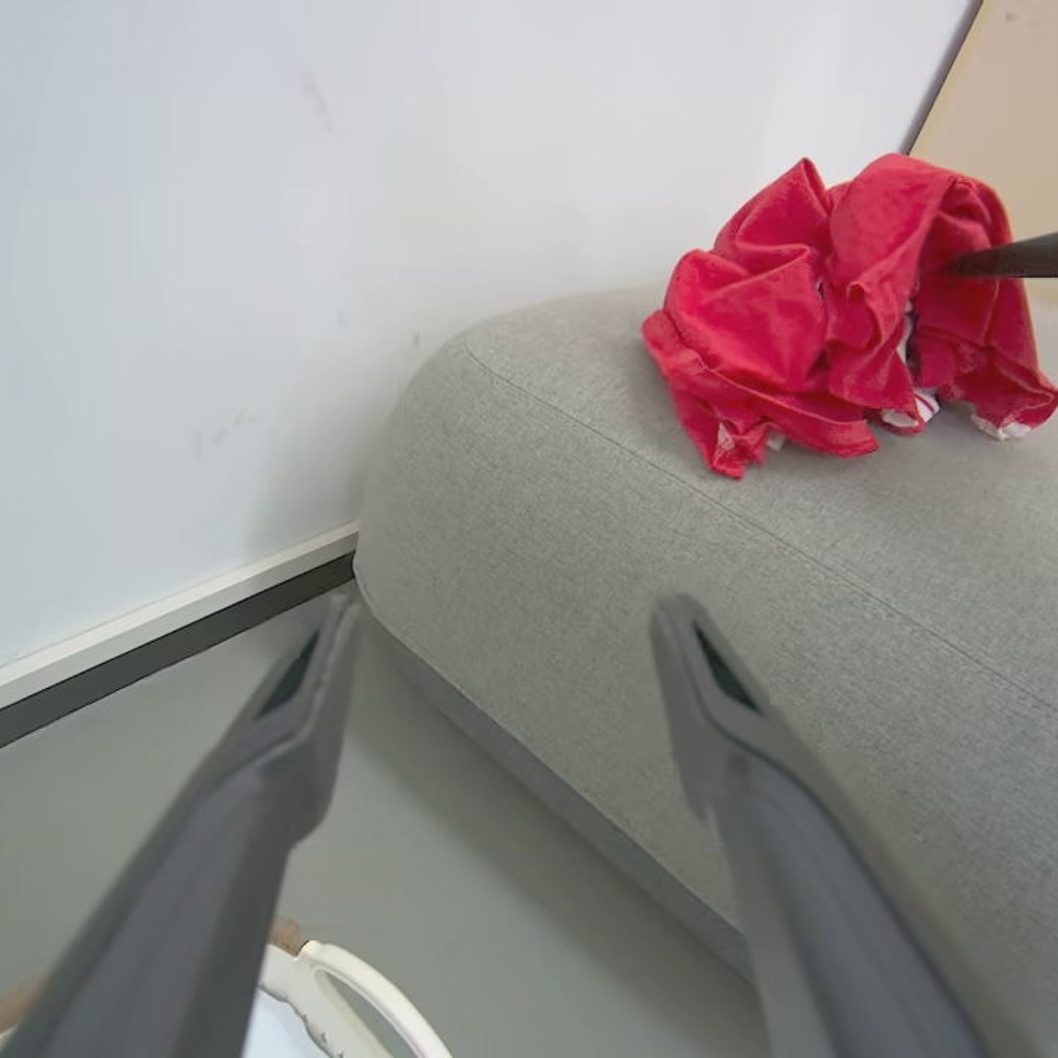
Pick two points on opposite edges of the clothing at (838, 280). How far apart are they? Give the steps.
Actual span: about 15.1 cm
Edges: (825, 187), (864, 452)
Span in the image = sqrt((864 - 825)^2 + (452 - 187)^2) = 268 px
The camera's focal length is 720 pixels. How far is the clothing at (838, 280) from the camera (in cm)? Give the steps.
Depth = focal length * actual span / span in the image = 720 * 15.1 / 268 = 40.6 cm
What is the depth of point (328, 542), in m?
0.694
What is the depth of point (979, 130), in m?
1.292
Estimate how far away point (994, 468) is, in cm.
41.8
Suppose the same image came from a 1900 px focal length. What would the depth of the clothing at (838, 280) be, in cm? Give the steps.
Depth = focal length * actual span / span in the image = 1900 * 15.1 / 268 = 107.1 cm
